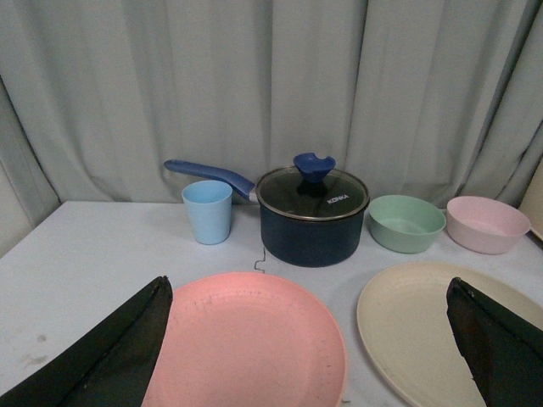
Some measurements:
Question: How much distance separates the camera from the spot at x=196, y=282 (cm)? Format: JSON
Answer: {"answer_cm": 42.6}

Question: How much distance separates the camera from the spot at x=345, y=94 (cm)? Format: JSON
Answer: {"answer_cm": 51.0}

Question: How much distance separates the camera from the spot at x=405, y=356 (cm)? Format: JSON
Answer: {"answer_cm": 36.5}

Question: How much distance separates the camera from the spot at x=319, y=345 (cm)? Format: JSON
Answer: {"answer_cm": 36.5}

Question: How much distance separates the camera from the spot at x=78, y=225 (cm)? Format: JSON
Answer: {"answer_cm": 59.3}

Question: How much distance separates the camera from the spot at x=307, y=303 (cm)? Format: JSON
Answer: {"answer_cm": 40.5}

